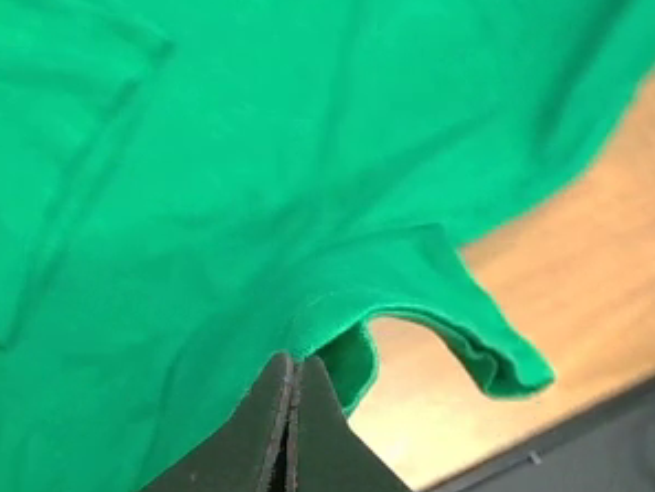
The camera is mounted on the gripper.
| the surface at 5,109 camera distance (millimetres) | 373 |
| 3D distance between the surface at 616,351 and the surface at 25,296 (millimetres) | 317 |
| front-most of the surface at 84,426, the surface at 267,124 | surface at 84,426 |
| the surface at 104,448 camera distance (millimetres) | 361 |
